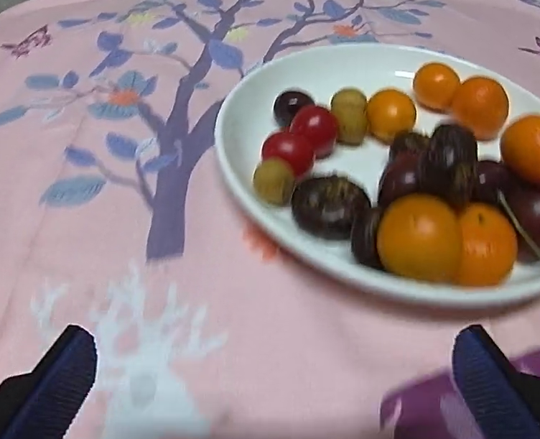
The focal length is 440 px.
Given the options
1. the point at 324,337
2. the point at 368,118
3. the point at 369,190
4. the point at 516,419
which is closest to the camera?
the point at 516,419

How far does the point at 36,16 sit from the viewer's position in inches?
18.54

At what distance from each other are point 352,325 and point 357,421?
0.156ft

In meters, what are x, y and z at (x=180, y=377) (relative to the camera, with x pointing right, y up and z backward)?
(-0.040, -0.071, -0.187)

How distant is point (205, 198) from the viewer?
25.8cm

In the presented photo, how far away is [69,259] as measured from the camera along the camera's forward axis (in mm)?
232

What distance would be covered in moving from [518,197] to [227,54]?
0.950 feet

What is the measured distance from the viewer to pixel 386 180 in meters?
0.22

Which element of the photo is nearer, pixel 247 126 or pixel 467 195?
pixel 467 195

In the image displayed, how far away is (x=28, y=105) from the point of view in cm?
33.7

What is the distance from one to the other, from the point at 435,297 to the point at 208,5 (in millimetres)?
426

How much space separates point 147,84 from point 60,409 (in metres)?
0.32

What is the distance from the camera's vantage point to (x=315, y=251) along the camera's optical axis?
0.19m

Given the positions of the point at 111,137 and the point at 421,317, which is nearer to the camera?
the point at 421,317

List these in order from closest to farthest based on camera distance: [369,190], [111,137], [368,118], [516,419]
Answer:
[516,419], [369,190], [368,118], [111,137]

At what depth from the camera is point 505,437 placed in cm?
7.8

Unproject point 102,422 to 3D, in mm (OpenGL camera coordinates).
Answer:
(-74, -90, -170)

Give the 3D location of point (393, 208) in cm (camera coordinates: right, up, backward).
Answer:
(5.2, 0.4, -18.3)

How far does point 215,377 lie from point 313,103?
0.19 metres

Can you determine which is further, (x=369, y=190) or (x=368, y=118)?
(x=368, y=118)

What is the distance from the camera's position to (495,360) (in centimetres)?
9.0

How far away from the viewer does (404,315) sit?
0.20 metres

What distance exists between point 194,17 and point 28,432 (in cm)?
44.6
